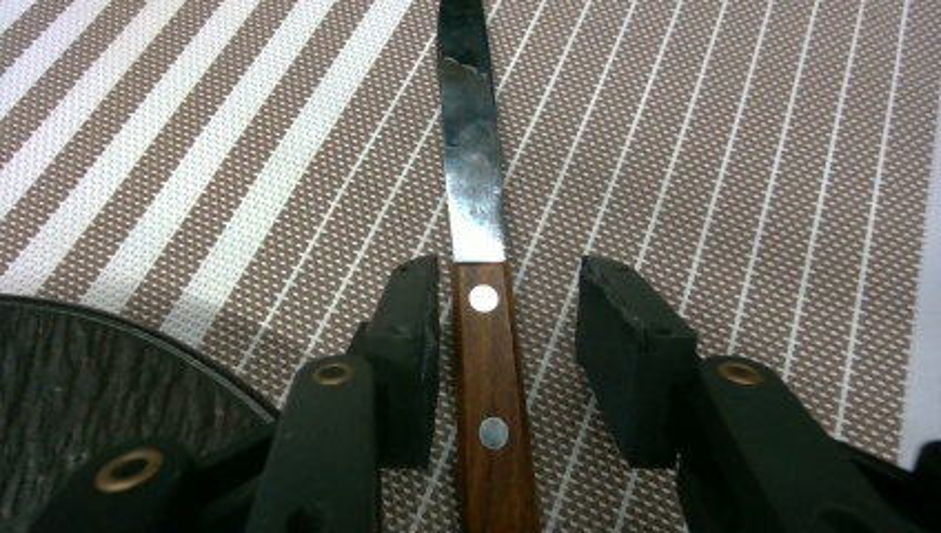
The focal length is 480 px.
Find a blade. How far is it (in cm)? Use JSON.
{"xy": [464, 72], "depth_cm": 12.4}
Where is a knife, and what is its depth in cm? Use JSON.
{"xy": [498, 480], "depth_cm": 8.2}
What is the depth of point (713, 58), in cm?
14.0
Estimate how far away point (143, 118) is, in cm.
13.7
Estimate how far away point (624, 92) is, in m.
0.136
